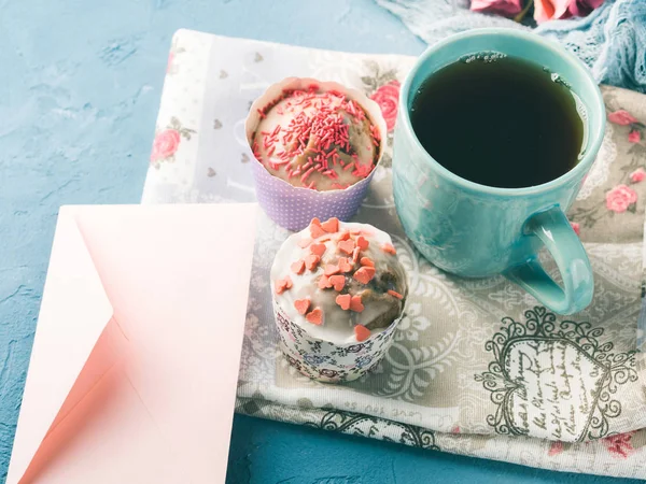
Q: Tell me the distance from the viewpoint to the cupcake with white icing seen at [336, 298]. [cm]
A: 47.7 centimetres
Q: Give me the depth of the purple polka dot cupcake liner seen at [307, 199]. [cm]
A: 52.6 centimetres
Q: Tell me the width of the blue ceramic mug seen at [488, 210] in the real world. [cm]
A: 8.4 centimetres
Q: Can I get the width of the dark tea in mug seen at [499, 122] in cm?
A: 7.8 centimetres
Q: With the gripper opened to 10 centimetres, will the purple polka dot cupcake liner seen at [307, 199] fit between the fingers? Reply YES or NO.
A: YES
Q: Give me the longest visible dimension of the blue ceramic mug seen at [488, 210]. [cm]
A: 12.1 centimetres
Q: Could you tell me the width of the cupcake with white icing seen at [336, 298] in cm?
A: 5.5 centimetres
